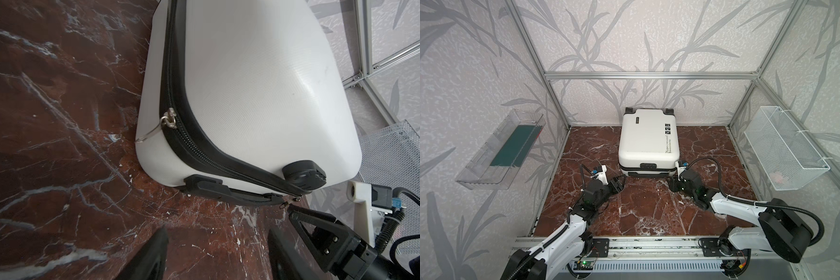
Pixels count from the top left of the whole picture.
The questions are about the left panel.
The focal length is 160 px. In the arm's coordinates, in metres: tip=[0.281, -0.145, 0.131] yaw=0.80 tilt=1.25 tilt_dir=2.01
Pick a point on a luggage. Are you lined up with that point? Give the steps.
Luggage: at (250, 87)
Where the gripper would land if it went straight down: (125, 254)
Error right in the image ≈ -0.009 m (measured in the arm's xy plane; from this camera angle, the point appears right of the landing spot)
Error up in the image ≈ 0.082 m
Image right, in the arm's axes = (cos(yaw), sin(yaw)) = (cos(0.80), sin(0.80)) = (0.697, 0.717)
Image up, in the arm's axes = (-sin(yaw), cos(yaw)) = (-0.717, 0.697)
Move = error right × image right + error up × image up = -0.009 × (0.697, 0.717) + 0.082 × (-0.717, 0.697) = (-0.065, 0.051) m
Goal = tip + move = (0.281, -0.145) + (-0.065, 0.051) = (0.216, -0.094) m
Distance to move = √((-0.065)² + 0.051²) = 0.083 m
Lined up (within 0.02 m)? 0.083 ≥ 0.02, so no
